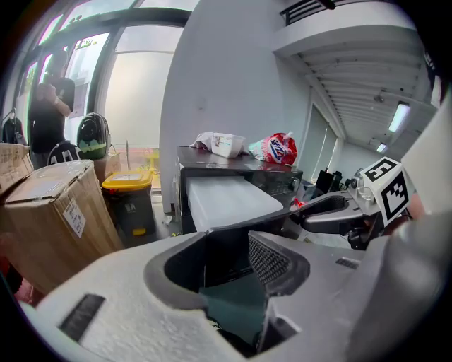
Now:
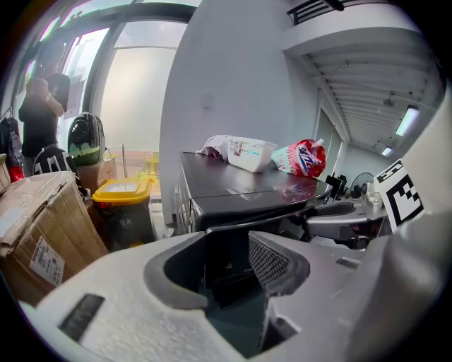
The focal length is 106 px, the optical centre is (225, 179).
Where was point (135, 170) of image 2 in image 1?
[136, 165]
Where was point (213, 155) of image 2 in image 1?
[202, 148]
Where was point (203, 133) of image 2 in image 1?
[198, 130]
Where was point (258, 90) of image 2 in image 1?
[248, 90]
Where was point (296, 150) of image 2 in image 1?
[269, 142]
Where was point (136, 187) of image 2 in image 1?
[140, 176]
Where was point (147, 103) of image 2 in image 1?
[148, 104]
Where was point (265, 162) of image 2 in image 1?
[235, 150]
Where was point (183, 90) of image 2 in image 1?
[180, 93]
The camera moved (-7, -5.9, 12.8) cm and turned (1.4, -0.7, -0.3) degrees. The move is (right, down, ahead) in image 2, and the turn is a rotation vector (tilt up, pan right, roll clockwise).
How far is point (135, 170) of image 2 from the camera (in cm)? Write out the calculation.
Match in image 1: (136, 165)
Lens distortion: too large to triangulate
Estimated depth ≈ 97.6 cm
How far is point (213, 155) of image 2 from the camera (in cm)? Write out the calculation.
Match in image 1: (202, 148)
Lens distortion: small
Corrected for the turn = (202, 148) rotated by (-1.4, 0.7, 0.3) degrees = (204, 151)
Parallax in x = 204 - 213 = -9 px, too small to triangulate
Estimated depth ≈ 46.4 cm
